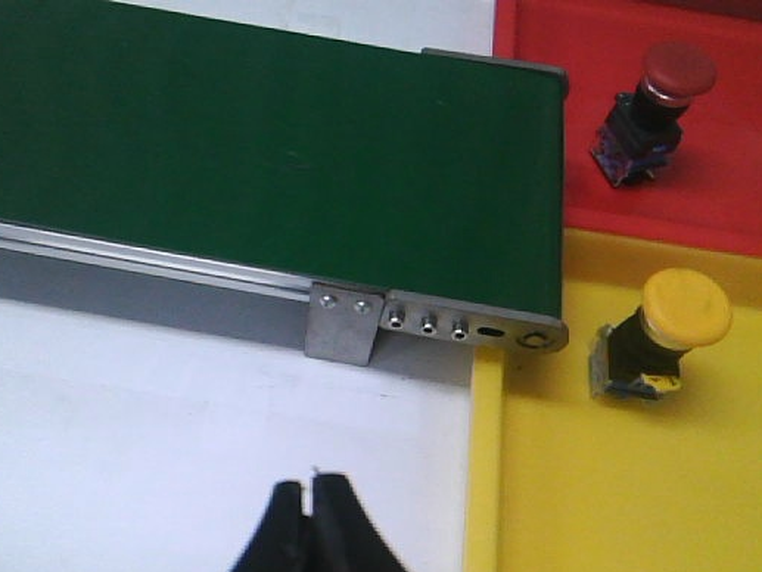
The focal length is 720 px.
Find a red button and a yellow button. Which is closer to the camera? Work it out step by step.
Red button: at (678, 67), depth ≈ 37.9 cm
Yellow button: at (687, 310), depth ≈ 31.4 cm
Comparison: 31.4 < 37.9
Answer: yellow button
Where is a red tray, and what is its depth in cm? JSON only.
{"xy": [714, 199], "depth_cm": 43.8}
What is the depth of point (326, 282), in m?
0.319
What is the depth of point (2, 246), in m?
0.331
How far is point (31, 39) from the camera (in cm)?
37.5
